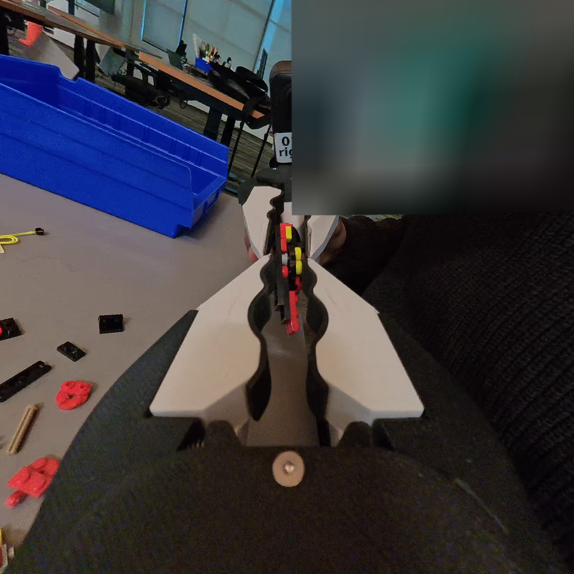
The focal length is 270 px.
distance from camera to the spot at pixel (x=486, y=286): 0.17 meters
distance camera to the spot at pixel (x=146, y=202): 0.34 meters
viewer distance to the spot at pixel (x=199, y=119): 4.78 meters
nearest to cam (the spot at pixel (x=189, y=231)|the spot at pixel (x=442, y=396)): the spot at pixel (x=442, y=396)
